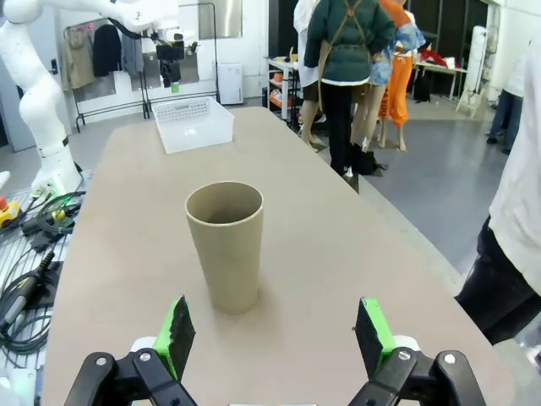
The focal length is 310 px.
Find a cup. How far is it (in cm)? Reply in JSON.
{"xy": [226, 245], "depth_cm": 30.8}
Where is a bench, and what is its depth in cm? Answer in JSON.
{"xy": [338, 212], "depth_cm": 57.6}
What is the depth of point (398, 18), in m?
1.695
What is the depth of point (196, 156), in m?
0.774
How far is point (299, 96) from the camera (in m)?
2.908
